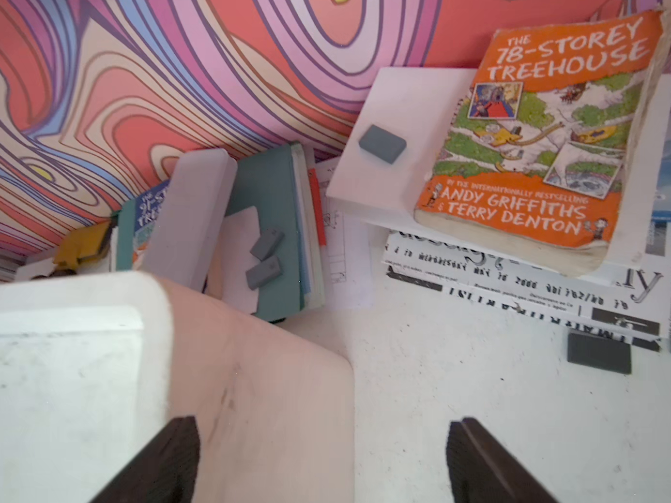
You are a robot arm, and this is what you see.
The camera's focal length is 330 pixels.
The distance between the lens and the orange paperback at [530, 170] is 251 mm.
